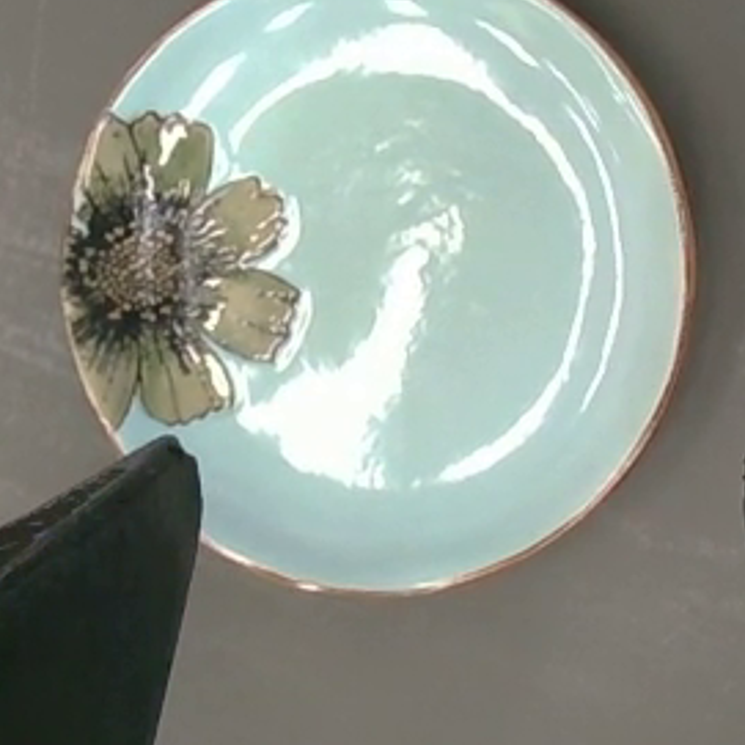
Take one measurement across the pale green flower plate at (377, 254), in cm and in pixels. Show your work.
True size ≈ 19.4 cm
Edge pixels: (172, 31), (592, 503)
Size in the image = √((592 - 172)² + (503 - 31)²) = 632 px
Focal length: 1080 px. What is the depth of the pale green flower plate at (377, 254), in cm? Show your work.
Distance = focal length × true size / size in the image = 1080 × 19.4 / 632 = 33.2 cm
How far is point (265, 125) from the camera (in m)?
0.345
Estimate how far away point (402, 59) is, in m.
0.334
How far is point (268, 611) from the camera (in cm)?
36.4
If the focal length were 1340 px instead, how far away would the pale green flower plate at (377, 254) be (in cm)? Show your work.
Distance = focal length × true size / size in the image = 1340 × 19.4 / 632 = 41.1 cm
